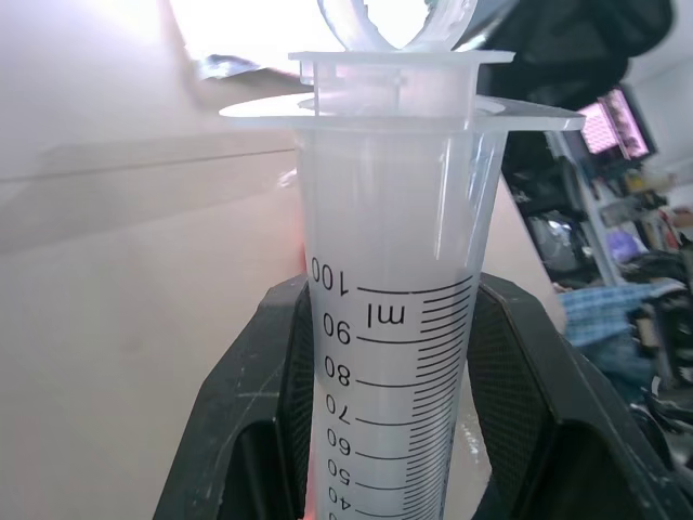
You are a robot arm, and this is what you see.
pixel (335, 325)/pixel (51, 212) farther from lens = pixel (51, 212)
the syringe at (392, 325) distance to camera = 7.8 cm
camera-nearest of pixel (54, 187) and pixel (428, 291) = pixel (428, 291)
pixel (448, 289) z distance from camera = 7.6 cm
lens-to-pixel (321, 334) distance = 8.5 cm
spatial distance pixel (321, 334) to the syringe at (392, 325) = 1.5 cm
